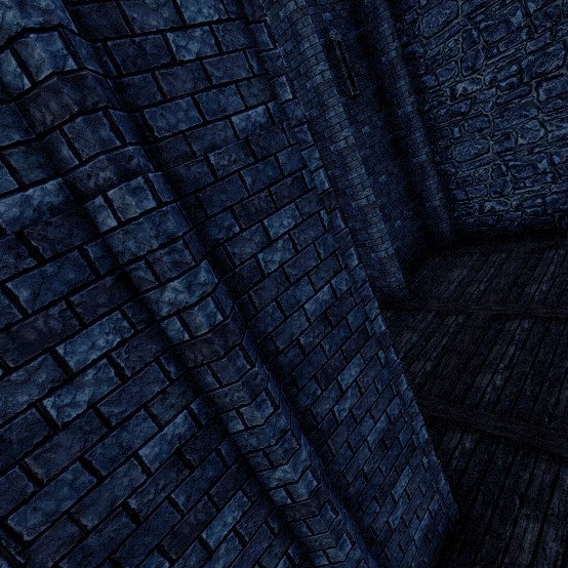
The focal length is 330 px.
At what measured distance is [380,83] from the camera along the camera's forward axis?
32.3 feet

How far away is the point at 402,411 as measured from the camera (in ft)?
11.5

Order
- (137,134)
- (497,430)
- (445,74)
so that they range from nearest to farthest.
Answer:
(137,134) → (497,430) → (445,74)

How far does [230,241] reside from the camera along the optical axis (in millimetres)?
2228

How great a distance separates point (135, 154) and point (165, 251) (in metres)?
0.53

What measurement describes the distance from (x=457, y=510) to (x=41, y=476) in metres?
4.67

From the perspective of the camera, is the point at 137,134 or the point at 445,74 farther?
the point at 445,74

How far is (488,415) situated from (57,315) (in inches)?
234

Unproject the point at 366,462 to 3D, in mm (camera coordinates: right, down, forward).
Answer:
(765, 1676, 3131)

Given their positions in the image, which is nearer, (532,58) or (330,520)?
(330,520)

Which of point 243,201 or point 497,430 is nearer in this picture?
point 243,201

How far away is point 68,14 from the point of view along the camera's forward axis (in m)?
1.58

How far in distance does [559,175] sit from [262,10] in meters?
9.44

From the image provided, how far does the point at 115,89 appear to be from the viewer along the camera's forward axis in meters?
1.77

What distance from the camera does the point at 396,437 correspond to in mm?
3433

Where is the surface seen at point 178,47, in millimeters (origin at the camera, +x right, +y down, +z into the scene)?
(-664, -1483, 2016)

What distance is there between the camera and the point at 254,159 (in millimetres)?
2359

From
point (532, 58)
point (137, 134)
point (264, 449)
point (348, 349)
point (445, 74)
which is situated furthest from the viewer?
point (445, 74)

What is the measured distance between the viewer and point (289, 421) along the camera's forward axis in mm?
2342

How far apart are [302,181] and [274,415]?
1.78 m

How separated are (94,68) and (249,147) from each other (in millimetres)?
1014

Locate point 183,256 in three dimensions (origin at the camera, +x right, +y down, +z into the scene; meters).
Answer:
(-0.58, -0.15, 1.84)

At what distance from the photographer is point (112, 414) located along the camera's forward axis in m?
1.76
